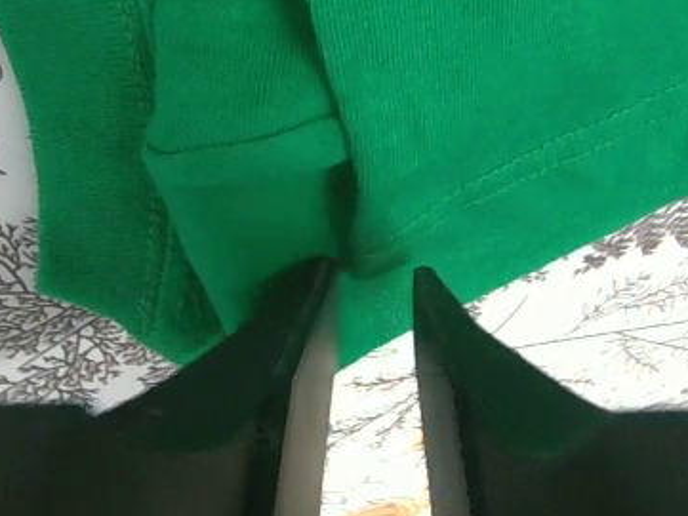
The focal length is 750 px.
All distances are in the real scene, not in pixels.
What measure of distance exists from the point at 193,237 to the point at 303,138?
27 millimetres

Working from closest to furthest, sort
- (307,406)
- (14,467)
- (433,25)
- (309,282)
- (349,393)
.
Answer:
(14,467), (307,406), (433,25), (309,282), (349,393)

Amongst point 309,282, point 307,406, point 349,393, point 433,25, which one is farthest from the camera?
point 349,393

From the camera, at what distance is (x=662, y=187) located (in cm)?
16.4

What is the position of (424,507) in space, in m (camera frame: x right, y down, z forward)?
(0.009, 0.027, 0.084)

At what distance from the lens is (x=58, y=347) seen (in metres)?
0.15

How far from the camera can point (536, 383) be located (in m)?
0.09

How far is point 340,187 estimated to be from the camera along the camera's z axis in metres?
0.13

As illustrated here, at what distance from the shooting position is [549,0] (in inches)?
4.43

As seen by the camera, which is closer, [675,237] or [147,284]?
[147,284]

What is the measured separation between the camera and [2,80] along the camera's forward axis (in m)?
0.11

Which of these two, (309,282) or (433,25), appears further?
(309,282)

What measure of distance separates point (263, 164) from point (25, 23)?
38 mm

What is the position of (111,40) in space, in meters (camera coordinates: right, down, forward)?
(-0.033, -0.031, 0.105)

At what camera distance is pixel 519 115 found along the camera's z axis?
0.13 metres

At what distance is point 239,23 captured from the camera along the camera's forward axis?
0.10m

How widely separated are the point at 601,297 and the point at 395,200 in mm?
98

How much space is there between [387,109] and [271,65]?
20 millimetres

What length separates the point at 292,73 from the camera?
0.11m

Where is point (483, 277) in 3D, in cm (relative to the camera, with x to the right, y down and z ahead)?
(3.1, 0.4, 16.8)

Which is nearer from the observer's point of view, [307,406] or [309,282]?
[307,406]
